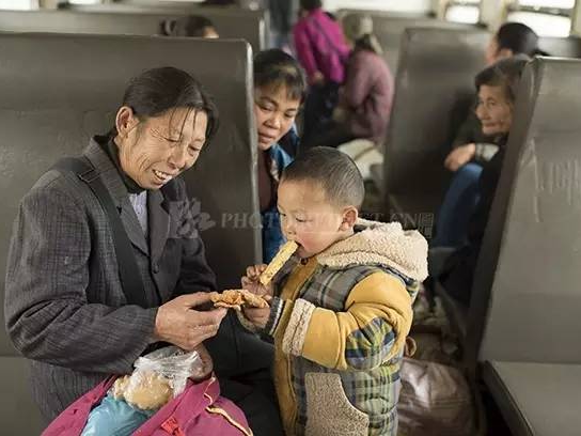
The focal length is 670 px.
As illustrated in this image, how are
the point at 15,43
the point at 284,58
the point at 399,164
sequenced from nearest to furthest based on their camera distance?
the point at 15,43
the point at 284,58
the point at 399,164

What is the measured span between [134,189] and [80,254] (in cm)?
17

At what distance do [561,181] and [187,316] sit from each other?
3.22 feet

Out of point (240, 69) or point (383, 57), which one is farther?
point (383, 57)

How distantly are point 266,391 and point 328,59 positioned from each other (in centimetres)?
413

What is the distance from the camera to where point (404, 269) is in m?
1.27

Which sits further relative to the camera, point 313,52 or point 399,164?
point 313,52

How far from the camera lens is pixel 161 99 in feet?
4.04

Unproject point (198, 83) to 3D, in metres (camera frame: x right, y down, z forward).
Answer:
(-0.18, -0.26, 1.28)

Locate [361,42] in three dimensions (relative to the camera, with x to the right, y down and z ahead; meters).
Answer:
(0.47, -1.16, 4.41)

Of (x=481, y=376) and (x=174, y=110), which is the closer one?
(x=174, y=110)

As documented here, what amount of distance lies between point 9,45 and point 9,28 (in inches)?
68.0

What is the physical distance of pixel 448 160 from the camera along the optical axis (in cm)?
261

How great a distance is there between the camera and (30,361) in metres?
1.48

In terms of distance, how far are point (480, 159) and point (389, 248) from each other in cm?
145

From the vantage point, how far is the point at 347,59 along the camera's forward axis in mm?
4772

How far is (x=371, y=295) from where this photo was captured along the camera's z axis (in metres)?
1.21

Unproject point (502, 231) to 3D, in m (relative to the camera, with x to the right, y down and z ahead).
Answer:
(0.53, 0.03, 1.67)

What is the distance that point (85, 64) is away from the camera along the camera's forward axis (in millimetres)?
1532

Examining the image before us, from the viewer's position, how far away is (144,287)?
1.37 m

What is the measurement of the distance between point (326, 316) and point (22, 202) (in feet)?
1.95

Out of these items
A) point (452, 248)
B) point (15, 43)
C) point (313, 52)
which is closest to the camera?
point (15, 43)

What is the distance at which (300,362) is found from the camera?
1.36 meters
